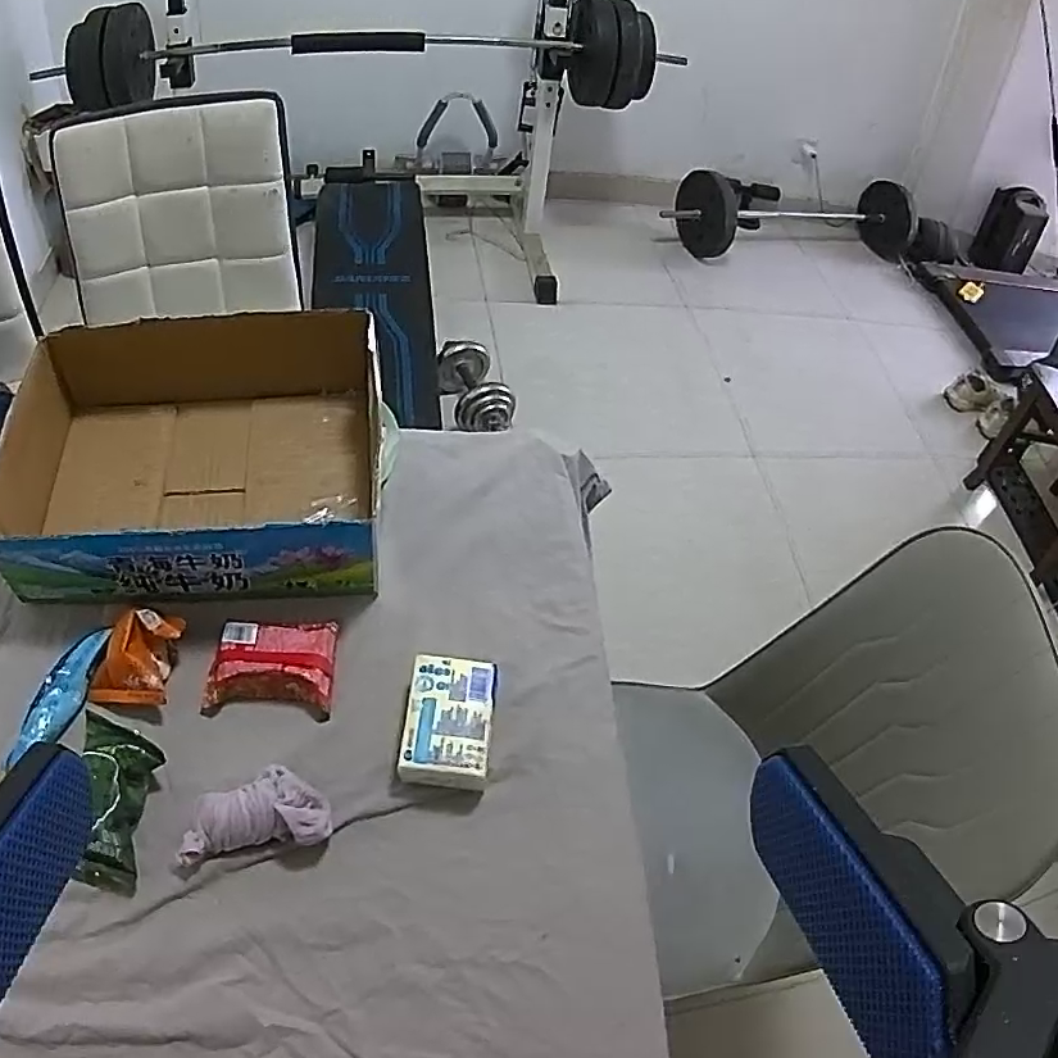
Input: Splitting the picture with one vertical line so the red packet at (275, 663) and the green packet at (114, 795) land on different sides, which side gets the red packet at (275, 663): left or right? Answer in JSON.
Output: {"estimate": "right"}
Input: Listing them right to left as the camera sees them, which should I name first, the green packet at (114, 795) or the red packet at (275, 663)? Answer in JSON.
Output: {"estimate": "the red packet"}
Input: If this photo were printed and then turned round through a full circle, which side would the barbell rack at (362, 42) be on, right or left? Answer in JSON.
Output: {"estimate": "left"}
